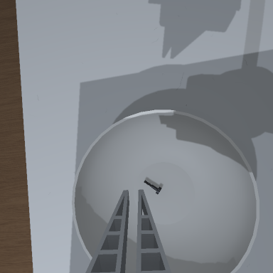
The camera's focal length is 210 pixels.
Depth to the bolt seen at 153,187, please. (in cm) 26.8 cm
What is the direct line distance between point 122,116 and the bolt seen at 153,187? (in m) 0.103 m
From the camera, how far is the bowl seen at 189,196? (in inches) 10.4 in
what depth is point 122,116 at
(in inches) 11.6 in
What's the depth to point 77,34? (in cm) 31.7 cm
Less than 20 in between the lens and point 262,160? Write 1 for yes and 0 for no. 1
